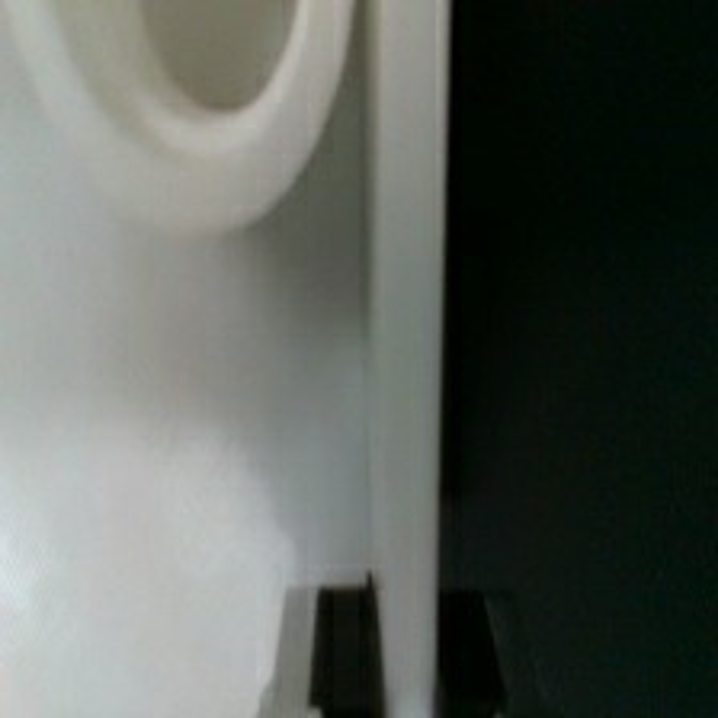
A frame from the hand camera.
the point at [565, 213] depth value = 12 cm
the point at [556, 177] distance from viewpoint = 12 cm
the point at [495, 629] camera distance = 9 cm
